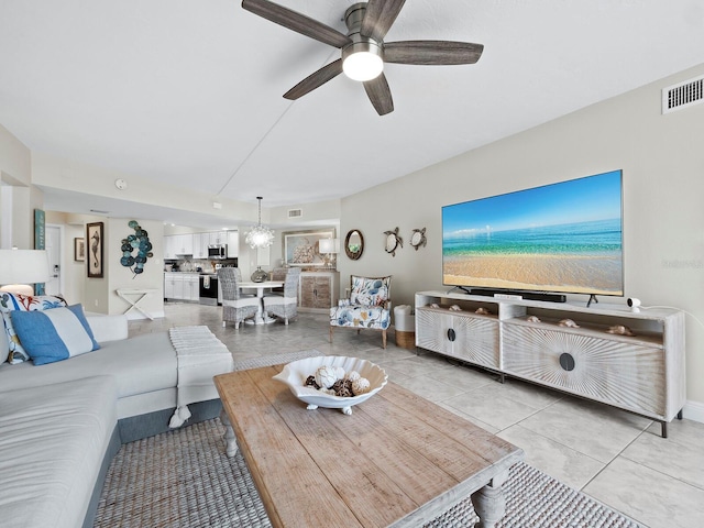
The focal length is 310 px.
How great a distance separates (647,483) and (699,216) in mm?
1756

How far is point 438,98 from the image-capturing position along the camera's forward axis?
2447mm

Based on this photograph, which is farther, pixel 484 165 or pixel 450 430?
pixel 484 165

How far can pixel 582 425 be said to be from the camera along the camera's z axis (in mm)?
2020

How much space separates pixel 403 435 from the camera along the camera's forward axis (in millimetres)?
1077

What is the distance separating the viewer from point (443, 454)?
0.96 meters

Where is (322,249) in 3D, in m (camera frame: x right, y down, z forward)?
(-0.62, -0.31, 6.48)

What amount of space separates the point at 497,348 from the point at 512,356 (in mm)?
137

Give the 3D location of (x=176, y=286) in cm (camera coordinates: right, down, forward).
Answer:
(-497, 64, 870)

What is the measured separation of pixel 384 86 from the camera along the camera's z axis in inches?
75.2

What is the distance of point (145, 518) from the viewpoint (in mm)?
1274

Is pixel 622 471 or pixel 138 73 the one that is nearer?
pixel 622 471

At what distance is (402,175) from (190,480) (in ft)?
13.6

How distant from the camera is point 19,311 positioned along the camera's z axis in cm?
185

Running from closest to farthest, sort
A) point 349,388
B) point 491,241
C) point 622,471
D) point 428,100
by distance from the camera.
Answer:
point 349,388
point 622,471
point 428,100
point 491,241

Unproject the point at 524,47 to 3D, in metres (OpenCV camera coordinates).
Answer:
(1.06, -1.33, 1.89)

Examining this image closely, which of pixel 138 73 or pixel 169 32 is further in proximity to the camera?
pixel 138 73

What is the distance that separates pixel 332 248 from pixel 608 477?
5301 mm

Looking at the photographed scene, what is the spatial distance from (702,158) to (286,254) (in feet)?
22.1

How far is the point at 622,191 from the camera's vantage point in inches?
86.7

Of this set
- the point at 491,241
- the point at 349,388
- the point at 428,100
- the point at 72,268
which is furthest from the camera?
the point at 72,268

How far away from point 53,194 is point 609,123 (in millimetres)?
6104

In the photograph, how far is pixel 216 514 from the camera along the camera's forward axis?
130 centimetres
